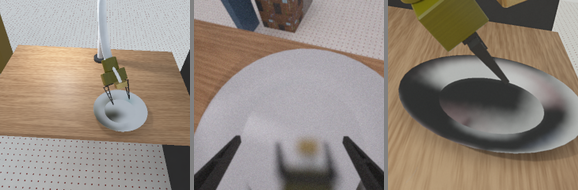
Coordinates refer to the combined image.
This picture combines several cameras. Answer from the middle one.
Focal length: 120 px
The Euclidean distance from the spot at <227, 87> to the plate seen at <308, 125> measures 0.131 meters.
The spot at <318, 118> is at a depth of 0.155 meters.
The depth of the plate seen at <308, 125> is 0.153 meters.
From the lens, the spot at <287, 88> is about 0.179 meters away.
From the viewpoint of this photo, the spot at <304, 19> is 1.540 meters away.
The real-world distance between the spot at <318, 118> and the spot at <244, 112> is approximately 0.104 meters.
The offset in depth of the spot at <301, 9> relative to the spot at <227, 87> is 1.239 meters.
Of the pair the spot at <373, 48> and the spot at <244, 112>, the one farther out is the spot at <373, 48>.
